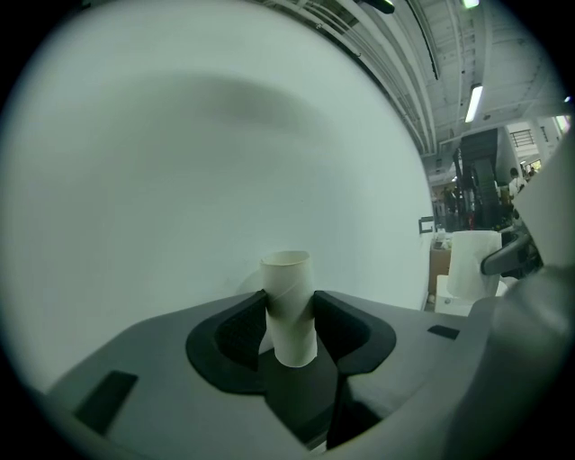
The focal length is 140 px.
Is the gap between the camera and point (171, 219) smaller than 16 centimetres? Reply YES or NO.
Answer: YES.
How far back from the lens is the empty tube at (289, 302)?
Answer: 9.0 centimetres.
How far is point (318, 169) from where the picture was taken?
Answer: 18.4 centimetres.
